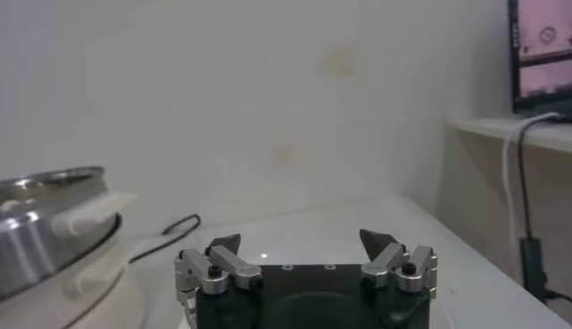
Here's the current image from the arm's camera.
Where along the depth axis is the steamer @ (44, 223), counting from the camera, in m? 0.272
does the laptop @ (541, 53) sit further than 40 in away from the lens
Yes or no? No.
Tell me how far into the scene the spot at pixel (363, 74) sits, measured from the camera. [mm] 642
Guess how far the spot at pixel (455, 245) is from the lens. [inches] 18.5
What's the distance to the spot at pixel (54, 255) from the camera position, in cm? 27.9
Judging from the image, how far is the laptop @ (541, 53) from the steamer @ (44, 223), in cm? 80.7
